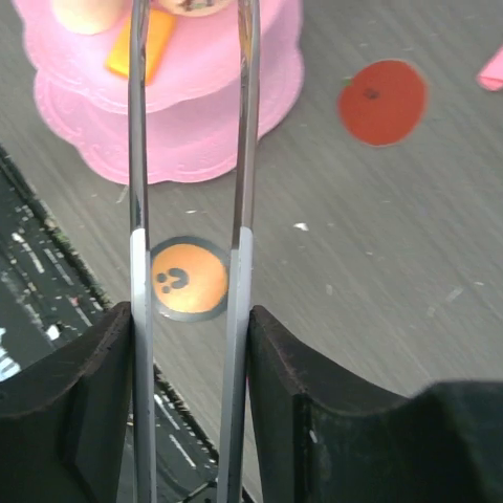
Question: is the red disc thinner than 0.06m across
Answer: no

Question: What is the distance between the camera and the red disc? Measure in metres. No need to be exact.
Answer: Maybe 0.43m.

